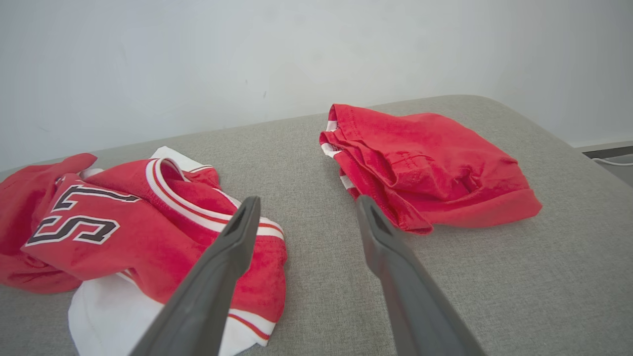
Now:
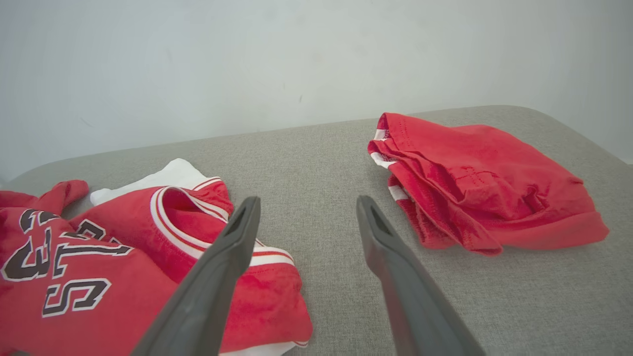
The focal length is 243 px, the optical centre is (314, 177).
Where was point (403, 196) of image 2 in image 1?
[352, 184]
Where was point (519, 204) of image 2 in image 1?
[454, 185]
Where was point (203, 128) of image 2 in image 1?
[167, 128]
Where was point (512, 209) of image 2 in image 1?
[446, 190]
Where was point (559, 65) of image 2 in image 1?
[511, 54]
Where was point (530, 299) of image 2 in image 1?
[468, 274]
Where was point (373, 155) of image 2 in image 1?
[323, 146]
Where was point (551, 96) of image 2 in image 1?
[506, 84]
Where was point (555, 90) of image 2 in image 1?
[509, 78]
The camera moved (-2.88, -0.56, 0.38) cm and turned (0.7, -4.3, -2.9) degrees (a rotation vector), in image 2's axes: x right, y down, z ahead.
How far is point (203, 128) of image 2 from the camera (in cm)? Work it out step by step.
In image 1: (167, 128)
Lens distortion: small
With the camera's turn undone = (167, 128) rotated by (-0.7, 4.3, 2.9) degrees = (194, 126)
Disparity in x = 194 - 203 = -9 px, too small to triangulate
Estimated depth: about 58.8 cm
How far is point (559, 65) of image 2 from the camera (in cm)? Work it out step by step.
In image 1: (511, 54)
Lens distortion: too large to triangulate
Estimated depth: about 47.2 cm
